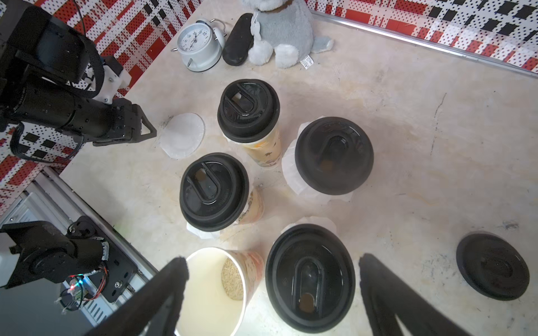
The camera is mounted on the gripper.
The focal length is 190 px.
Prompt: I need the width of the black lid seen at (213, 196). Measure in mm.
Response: 80 millimeters

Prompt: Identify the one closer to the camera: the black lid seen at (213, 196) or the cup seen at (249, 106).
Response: the black lid

